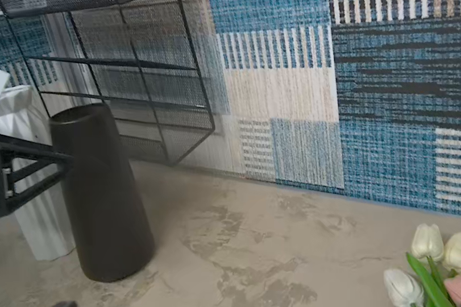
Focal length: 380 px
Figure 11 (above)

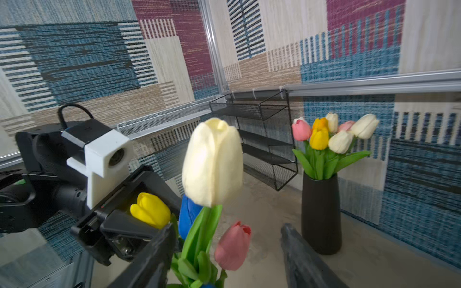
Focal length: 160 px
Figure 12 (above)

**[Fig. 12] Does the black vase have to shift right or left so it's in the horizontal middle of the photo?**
left

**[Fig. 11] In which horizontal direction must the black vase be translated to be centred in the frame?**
right

